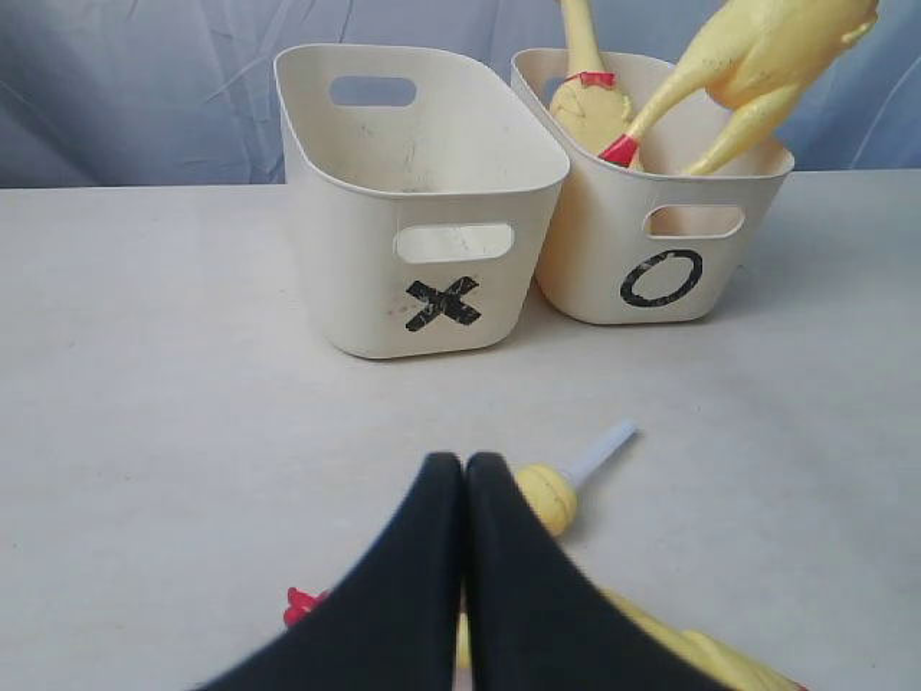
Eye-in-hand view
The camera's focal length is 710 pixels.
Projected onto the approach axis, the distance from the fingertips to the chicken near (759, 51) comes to 395 mm.
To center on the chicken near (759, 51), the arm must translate right.
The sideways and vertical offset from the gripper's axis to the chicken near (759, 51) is 193 mm to the right and 68 mm up.
